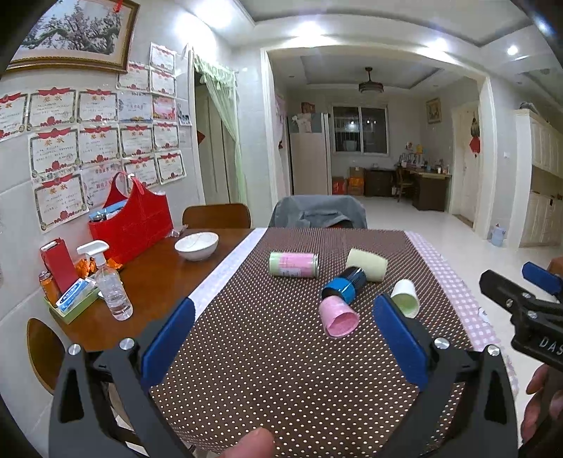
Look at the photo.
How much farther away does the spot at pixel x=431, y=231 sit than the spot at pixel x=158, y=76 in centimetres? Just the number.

159

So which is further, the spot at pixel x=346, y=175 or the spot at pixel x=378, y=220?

spot at pixel x=346, y=175

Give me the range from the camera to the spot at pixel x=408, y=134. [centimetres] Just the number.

412

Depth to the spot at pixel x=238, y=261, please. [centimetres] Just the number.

70

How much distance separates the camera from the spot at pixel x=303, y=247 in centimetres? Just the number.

77

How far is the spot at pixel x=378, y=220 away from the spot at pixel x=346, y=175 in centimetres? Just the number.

220

